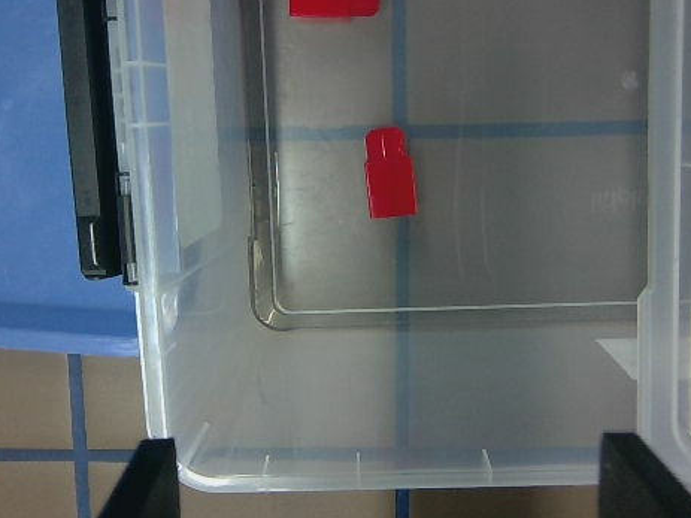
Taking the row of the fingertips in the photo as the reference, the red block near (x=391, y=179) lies above it.
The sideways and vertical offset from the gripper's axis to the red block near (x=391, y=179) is 2.4 centimeters to the right and 3.9 centimeters up.
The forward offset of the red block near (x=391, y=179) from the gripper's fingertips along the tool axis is 28.7 centimeters.
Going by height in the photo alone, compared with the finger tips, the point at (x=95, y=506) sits lower.
